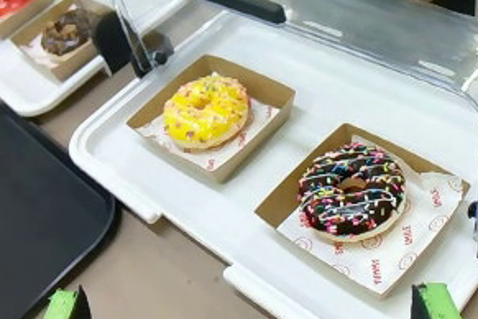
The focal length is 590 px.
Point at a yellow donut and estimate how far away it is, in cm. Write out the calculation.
Pixel: (206, 112)
Endpoints: (167, 127), (247, 98)
Size in pixels = sqrt((247 - 167)**2 + (127 - 98)**2) = 85 px
Real size ~ 9.1 cm
Depth = focal length * real size / size in pixels = 590 * 9.1 / 85 = 63.2 cm
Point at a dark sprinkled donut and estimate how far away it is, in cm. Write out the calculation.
Pixel: (350, 191)
Endpoints: (303, 212), (401, 171)
Size in pixels = sqrt((401 - 303)**2 + (212 - 171)**2) = 106 px
Real size ~ 9.2 cm
Depth = focal length * real size / size in pixels = 590 * 9.2 / 106 = 51.2 cm
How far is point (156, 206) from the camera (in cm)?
55.1
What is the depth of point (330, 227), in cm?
49.1
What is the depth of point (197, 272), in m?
0.52
